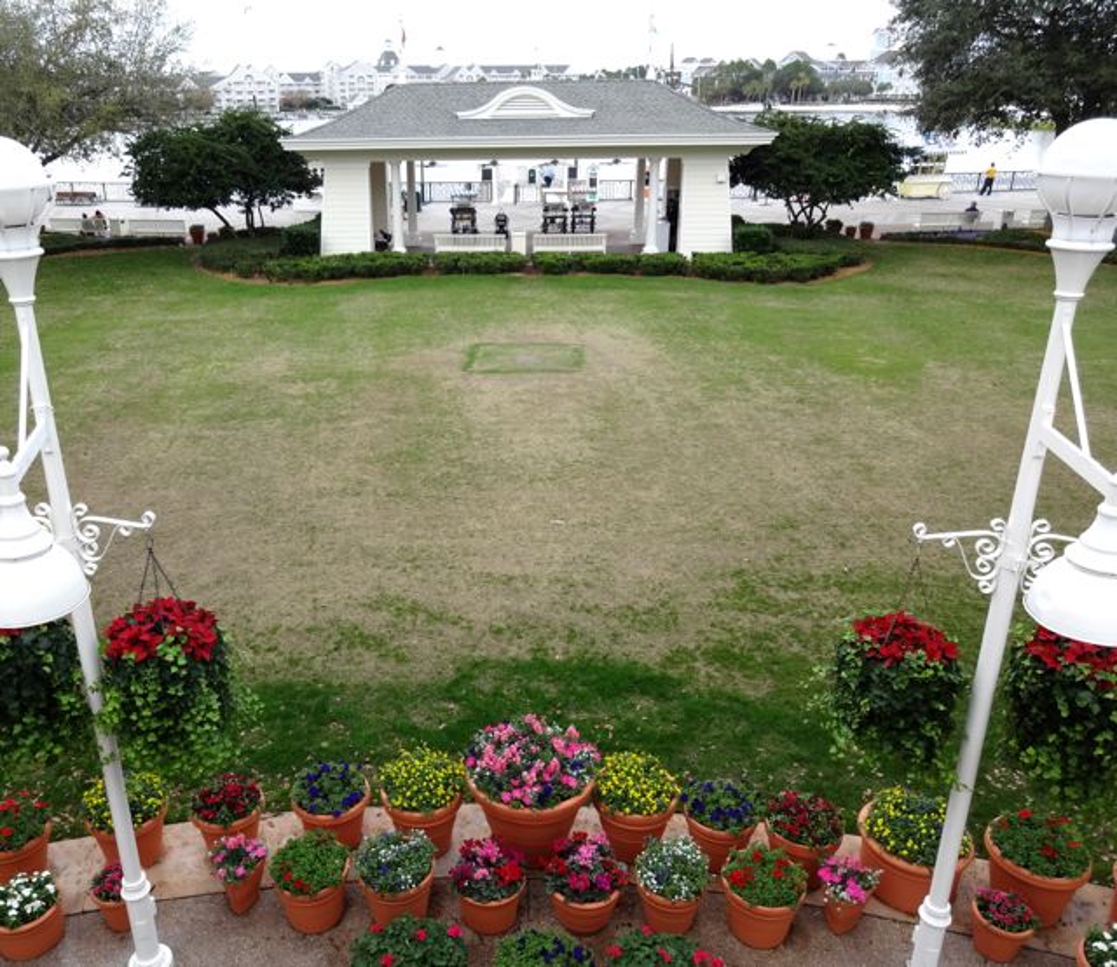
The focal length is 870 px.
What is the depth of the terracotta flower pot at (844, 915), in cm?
406.6
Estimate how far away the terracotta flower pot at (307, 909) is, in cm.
407.8
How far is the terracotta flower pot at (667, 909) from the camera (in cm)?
401.6
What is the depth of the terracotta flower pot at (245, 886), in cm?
418.0
